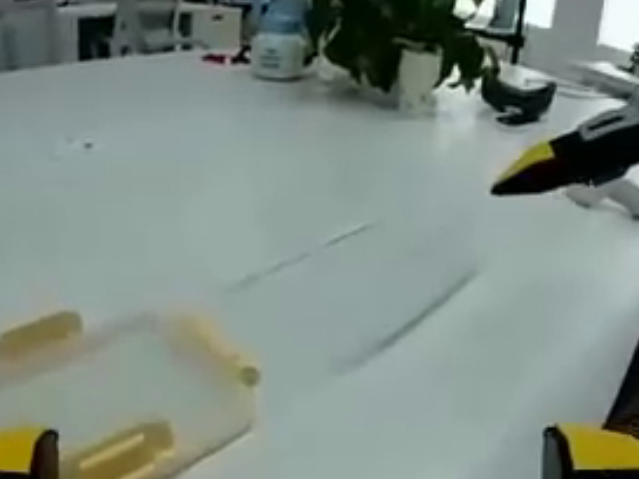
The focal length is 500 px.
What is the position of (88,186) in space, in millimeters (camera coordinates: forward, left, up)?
(468, 236, 51)

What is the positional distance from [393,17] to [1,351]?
0.777 metres

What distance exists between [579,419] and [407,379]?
0.113 meters

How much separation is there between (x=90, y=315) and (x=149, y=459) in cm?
13.7

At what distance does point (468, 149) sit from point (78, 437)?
659 mm

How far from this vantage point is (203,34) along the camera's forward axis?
3108mm

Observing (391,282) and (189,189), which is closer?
(391,282)

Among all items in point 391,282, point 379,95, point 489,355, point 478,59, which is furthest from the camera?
point 379,95

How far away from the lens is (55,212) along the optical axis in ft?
1.360

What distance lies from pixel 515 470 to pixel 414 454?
0.056 metres

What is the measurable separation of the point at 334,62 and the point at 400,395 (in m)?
0.805

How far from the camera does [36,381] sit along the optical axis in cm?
24.4

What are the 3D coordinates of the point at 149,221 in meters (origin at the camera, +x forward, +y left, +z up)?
(0.420, 0.150, 0.014)

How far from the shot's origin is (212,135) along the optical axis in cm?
64.4

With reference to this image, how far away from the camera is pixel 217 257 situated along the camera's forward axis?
0.388 metres

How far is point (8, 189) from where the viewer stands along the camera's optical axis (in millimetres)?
440

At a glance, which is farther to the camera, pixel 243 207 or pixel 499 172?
pixel 499 172

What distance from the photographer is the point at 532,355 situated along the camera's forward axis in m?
0.317

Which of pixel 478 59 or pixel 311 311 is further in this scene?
pixel 478 59

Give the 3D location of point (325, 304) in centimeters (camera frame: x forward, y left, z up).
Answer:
(34.9, -0.4, -4.5)

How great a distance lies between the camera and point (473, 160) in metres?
0.675

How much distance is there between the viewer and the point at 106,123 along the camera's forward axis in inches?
25.59

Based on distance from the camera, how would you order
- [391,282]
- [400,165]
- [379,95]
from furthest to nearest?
[379,95], [400,165], [391,282]
